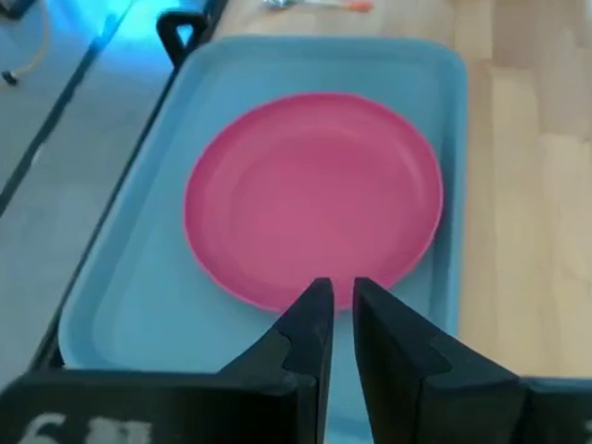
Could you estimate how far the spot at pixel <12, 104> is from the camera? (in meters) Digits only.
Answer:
1.894
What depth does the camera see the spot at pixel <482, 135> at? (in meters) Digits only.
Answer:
0.427
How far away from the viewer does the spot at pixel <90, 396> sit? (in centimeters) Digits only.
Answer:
3.5
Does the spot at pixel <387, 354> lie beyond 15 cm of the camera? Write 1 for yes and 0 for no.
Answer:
0
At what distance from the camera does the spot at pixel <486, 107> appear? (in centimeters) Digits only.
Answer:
44.7
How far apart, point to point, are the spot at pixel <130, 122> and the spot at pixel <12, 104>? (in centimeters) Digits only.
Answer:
68.4
